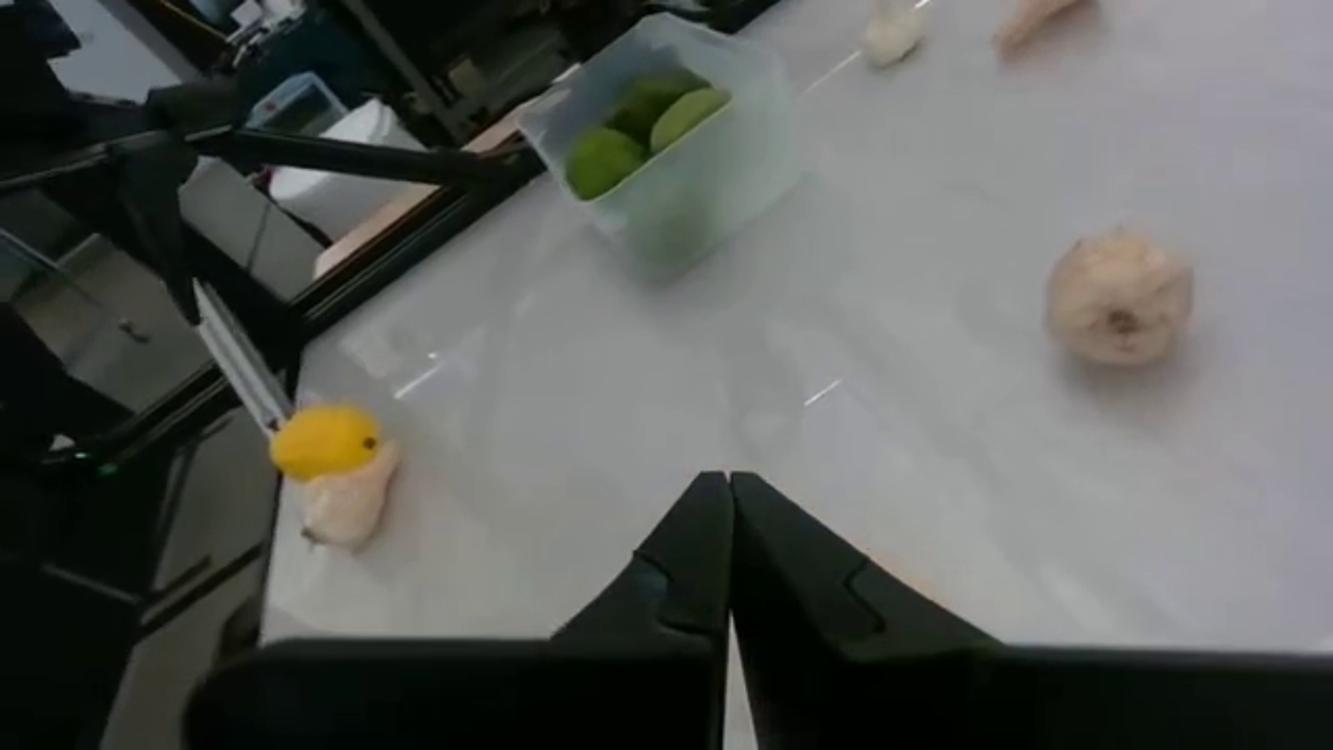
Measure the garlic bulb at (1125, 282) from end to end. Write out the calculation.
Physical size ≈ 3.9 cm
Endpoints: (1093, 358), (1145, 238)
Size in pixels = √((1145 - 1093)² + (358 - 238)²) = 131 px
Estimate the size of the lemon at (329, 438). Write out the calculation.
Physical size ≈ 5.6 cm
Endpoints: (272, 452), (377, 427)
Size in pixels = √((377 - 272)² + (452 - 427)²) = 108 px
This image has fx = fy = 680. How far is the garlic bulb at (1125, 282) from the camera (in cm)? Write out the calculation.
Distance = focal length · physical size / size in pixels = 680 · 3.9 / 131 = 20.2 cm
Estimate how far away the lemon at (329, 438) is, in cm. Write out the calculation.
Distance = focal length · physical size / size in pixels = 680 · 5.6 / 108 = 35.3 cm
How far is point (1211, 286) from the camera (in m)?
0.23
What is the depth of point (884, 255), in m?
0.31
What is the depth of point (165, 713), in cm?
172.3
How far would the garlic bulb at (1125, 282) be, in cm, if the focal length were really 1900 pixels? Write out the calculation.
Distance = focal length · physical size / size in pixels = 1900 · 3.9 / 131 = 56.6 cm
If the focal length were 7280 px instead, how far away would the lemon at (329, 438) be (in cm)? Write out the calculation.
Distance = focal length · physical size / size in pixels = 7280 · 5.6 / 108 = 377.5 cm
